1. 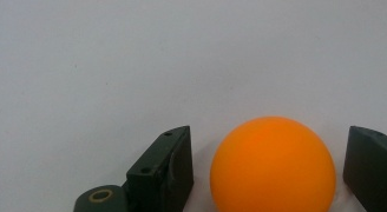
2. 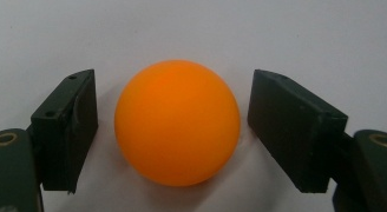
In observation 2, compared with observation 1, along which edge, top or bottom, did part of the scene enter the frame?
Bottom.
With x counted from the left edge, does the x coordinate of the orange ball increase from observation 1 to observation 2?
No.
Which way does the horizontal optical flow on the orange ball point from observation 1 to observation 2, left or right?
Left.
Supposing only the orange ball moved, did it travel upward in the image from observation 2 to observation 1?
No.
